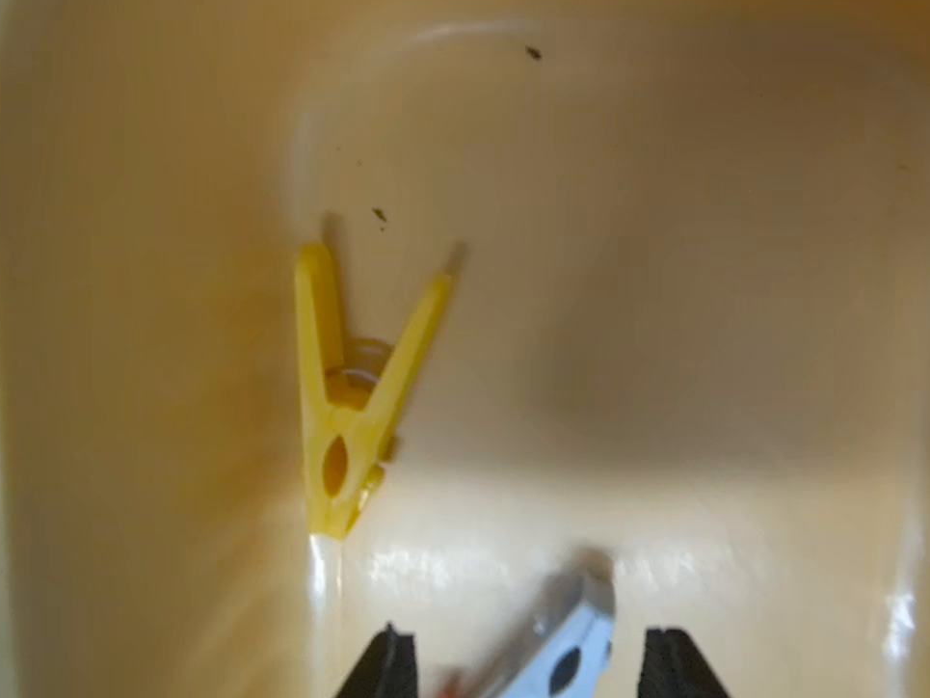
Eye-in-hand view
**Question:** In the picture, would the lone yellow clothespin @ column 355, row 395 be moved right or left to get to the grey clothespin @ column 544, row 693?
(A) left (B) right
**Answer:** B

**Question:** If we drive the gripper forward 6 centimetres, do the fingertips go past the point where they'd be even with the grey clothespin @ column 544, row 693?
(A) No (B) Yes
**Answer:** B

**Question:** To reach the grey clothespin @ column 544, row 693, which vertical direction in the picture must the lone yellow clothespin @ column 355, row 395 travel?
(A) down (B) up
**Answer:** A

